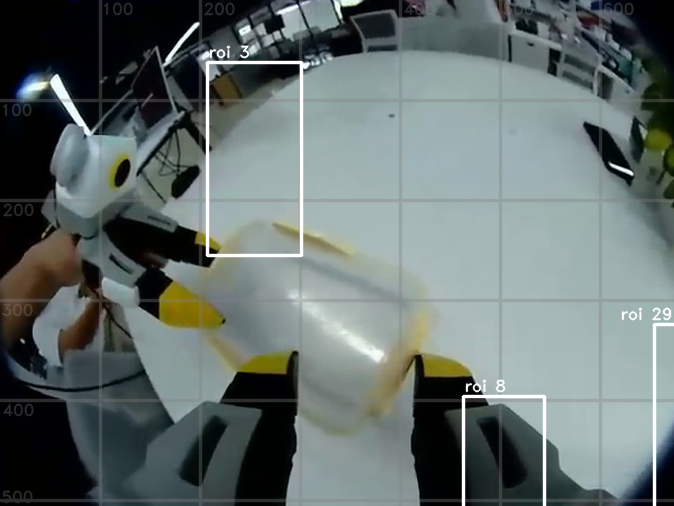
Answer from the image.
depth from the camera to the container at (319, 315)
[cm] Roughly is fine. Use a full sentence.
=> The z-distance from the camera to the container at (319, 315) is 20 centimeters.
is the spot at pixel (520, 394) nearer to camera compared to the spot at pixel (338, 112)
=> yes
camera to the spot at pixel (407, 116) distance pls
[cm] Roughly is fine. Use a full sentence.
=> The image puts the spot at pixel (407, 116) at a depth of 33 centimeters.
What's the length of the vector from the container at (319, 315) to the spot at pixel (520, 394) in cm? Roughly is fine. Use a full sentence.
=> The distance separating the container at (319, 315) and the spot at pixel (520, 394) is roughly 19 centimeters.
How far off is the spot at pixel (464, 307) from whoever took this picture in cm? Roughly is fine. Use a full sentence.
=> The z-distance from the camera to the spot at pixel (464, 307) is 17 centimeters.
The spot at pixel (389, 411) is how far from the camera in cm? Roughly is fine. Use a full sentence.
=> The z-distance from the camera to the spot at pixel (389, 411) is 15 centimeters.
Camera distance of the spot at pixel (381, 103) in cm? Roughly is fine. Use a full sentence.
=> The range from the camera to the spot at pixel (381, 103) is 38 centimeters.
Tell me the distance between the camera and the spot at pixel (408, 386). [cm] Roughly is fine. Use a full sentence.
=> From where the picture was taken, the spot at pixel (408, 386) is about 16 centimeters away.
